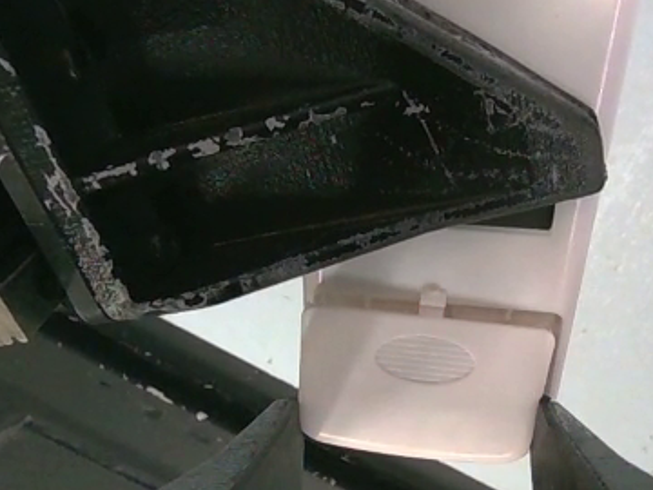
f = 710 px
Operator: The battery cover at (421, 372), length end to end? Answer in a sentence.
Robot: The maximum extent of the battery cover at (421, 372) is roughly 1.8in.
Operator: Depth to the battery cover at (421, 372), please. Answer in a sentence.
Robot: Relative to the camera, the battery cover at (421, 372) sits at a depth of 5.5in.
